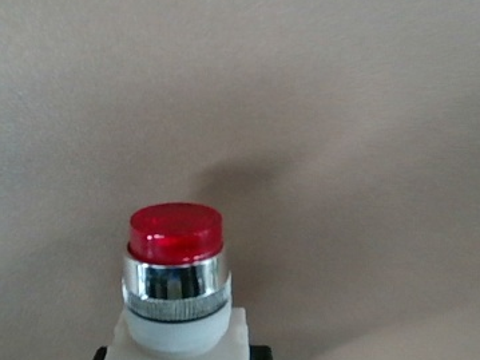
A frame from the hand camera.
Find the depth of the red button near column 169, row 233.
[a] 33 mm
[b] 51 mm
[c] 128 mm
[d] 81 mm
c
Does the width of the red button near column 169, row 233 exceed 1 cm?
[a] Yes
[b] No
a
